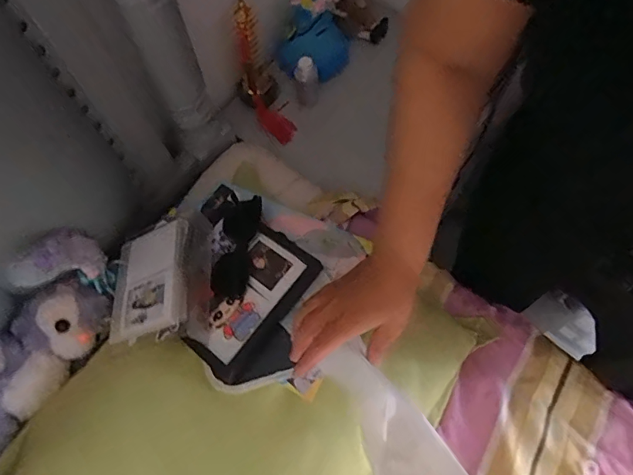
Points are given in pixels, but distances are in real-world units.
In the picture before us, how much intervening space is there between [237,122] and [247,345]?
394 millimetres

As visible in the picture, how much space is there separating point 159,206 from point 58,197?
0.514ft

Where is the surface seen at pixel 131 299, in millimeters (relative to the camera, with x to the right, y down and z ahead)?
(-226, 75, 566)

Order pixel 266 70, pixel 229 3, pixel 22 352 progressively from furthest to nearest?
pixel 266 70
pixel 229 3
pixel 22 352

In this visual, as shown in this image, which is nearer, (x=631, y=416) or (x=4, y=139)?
(x=4, y=139)

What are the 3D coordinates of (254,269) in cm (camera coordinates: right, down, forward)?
(-7.8, 4.0, 58.5)

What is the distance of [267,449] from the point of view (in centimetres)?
51.1

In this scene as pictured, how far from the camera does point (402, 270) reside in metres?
0.436

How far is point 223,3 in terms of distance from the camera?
2.094 feet

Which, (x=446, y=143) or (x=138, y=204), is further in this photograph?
(x=138, y=204)

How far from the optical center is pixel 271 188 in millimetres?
719

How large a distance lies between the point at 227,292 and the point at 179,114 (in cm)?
28.0

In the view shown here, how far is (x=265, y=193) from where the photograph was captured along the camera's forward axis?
0.717 m

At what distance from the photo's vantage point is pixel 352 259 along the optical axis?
56.6cm

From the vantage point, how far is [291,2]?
743mm

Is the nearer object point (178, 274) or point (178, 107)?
point (178, 274)

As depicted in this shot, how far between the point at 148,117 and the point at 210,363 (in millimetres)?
342

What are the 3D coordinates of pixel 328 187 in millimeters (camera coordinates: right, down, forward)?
(21, -93, 863)

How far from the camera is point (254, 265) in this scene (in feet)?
1.923

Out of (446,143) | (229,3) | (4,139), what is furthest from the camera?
(229,3)

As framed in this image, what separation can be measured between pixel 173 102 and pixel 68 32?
18.3 centimetres

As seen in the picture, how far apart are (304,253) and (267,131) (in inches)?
12.85

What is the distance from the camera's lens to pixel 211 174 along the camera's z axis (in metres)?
0.728
